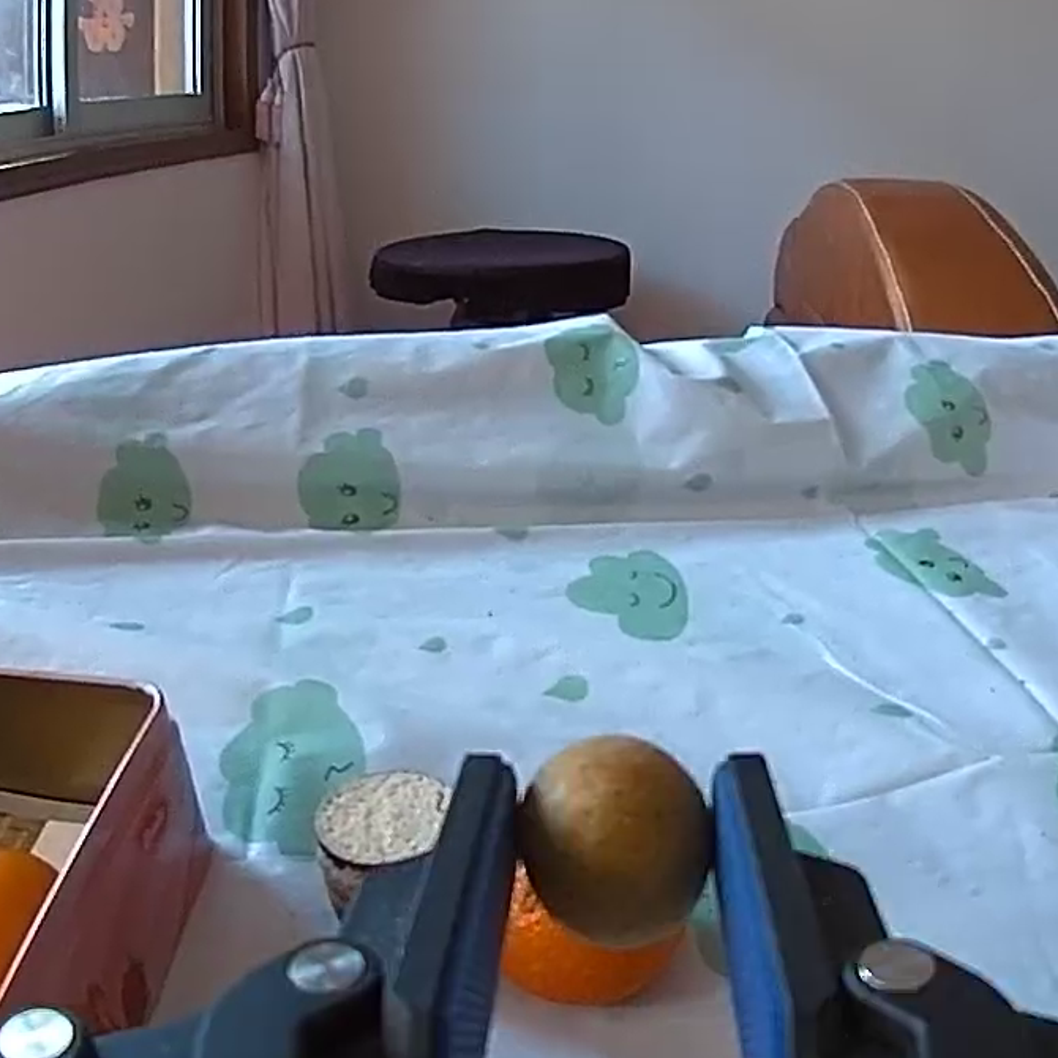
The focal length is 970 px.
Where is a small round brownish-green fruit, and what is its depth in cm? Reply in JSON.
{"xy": [608, 825], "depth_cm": 11.1}
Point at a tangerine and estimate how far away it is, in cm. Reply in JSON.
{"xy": [547, 960], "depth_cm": 18.0}
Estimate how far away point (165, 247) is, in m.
1.841
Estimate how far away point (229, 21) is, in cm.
196.3
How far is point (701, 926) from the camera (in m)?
0.213
